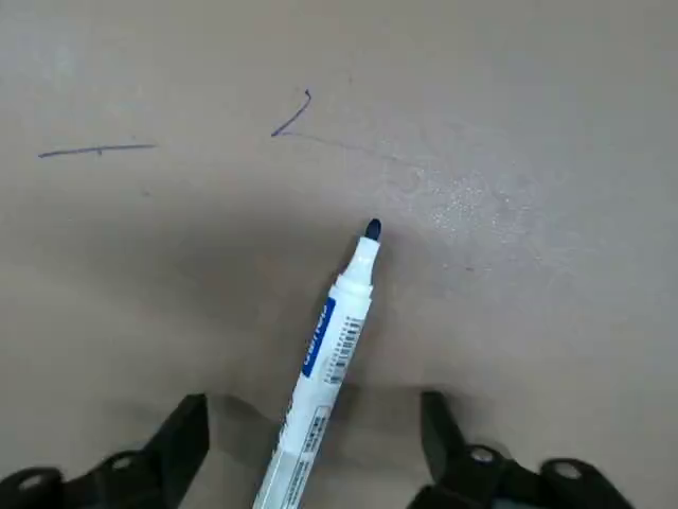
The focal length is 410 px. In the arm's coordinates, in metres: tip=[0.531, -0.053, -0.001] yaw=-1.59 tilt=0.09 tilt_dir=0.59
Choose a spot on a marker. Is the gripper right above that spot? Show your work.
Marker: pixel (328, 355)
Where the gripper would land: (317, 400)
Offset right in the picture ≈ 0.006 m
Offset up in the picture ≈ 0.021 m
Picture right, in the arm's axes = (cos(yaw), sin(yaw)) = (cos(-1.59), sin(-1.59)) = (-0.019, -1.000)
Picture up, in the arm's axes = (-sin(yaw), cos(yaw)) = (1.000, -0.019)
Move = offset right × picture right + offset up × picture up = 0.006 × (-0.019, -1.000) + 0.021 × (1.000, -0.019) = (0.021, -0.006) m
Goal = tip + move = (0.531, -0.053) + (0.021, -0.006) = (0.552, -0.059) m
Distance to move = √(0.021² + (-0.006)²) = 0.022 m
Lined up (within 0.02 m)? 0.022 ≥ 0.02, so no
